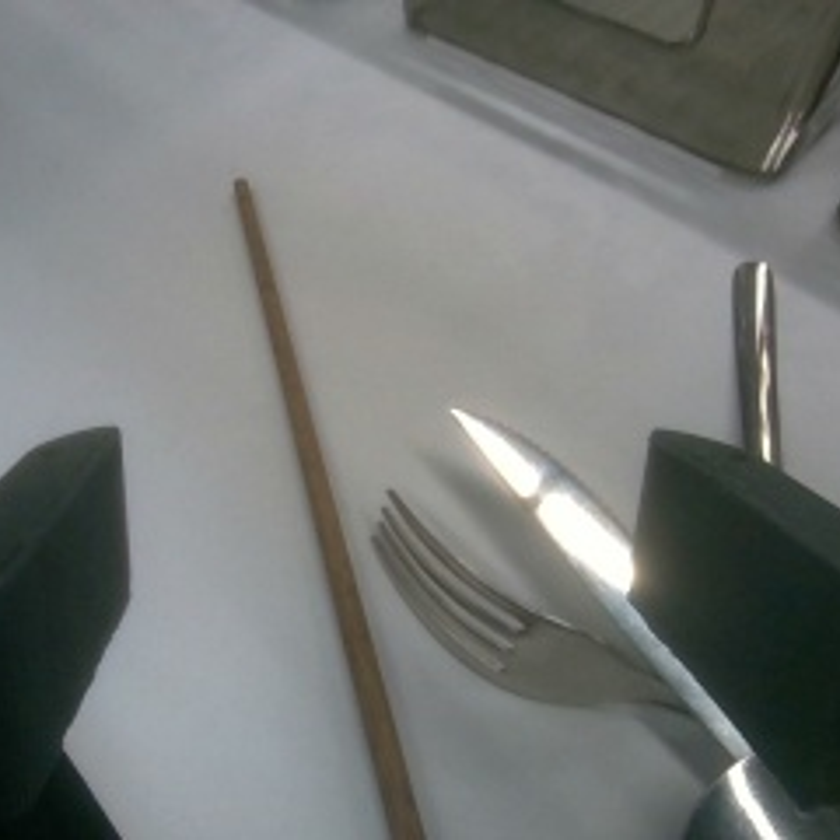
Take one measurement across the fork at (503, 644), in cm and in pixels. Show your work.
Real size ≈ 1.7 cm
Opposite edges: (483, 673), (528, 610)
Apparent size = √((528 - 483)² + (673 - 610)²) = 77 px
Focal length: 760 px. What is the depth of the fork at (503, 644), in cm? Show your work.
Distance from the camera = focal length × real size / apparent size = 760 × 1.7 / 77 = 16.8 cm
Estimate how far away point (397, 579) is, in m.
0.177
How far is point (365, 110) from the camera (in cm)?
27.0
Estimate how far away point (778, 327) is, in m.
0.201
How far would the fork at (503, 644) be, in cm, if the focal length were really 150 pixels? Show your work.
Distance from the camera = focal length × real size / apparent size = 150 × 1.7 / 77 = 3.3 cm
